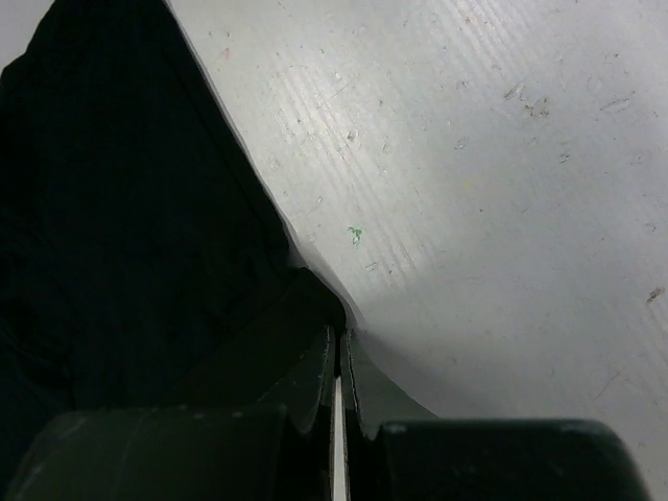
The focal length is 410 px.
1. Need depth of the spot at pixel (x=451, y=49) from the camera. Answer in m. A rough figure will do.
0.12
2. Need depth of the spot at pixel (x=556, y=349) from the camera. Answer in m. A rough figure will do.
0.13
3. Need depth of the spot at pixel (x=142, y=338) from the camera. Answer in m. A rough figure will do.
0.20
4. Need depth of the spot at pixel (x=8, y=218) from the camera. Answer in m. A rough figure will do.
0.23
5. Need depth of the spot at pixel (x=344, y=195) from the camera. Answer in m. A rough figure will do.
0.15
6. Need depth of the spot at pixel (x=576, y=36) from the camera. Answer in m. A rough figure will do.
0.11
